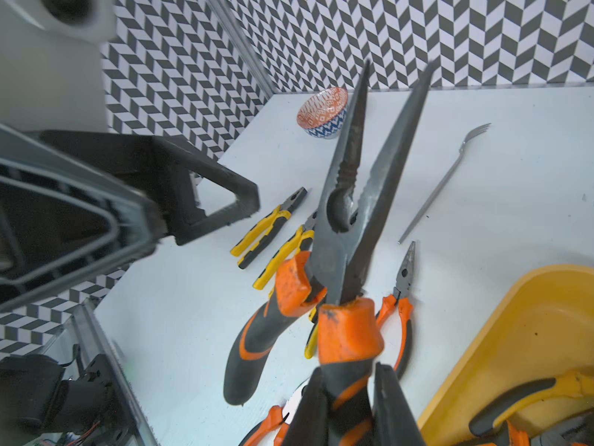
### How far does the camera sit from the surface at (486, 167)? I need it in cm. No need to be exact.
It's about 32 centimeters away.

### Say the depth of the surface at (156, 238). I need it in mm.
Depth: 103 millimeters.

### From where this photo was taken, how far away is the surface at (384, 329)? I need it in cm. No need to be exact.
That's 28 centimeters.

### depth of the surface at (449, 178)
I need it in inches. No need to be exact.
Close to 13 inches.

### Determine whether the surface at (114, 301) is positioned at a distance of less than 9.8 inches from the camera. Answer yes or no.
No.

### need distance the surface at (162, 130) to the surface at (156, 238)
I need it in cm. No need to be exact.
They're about 67 centimeters apart.

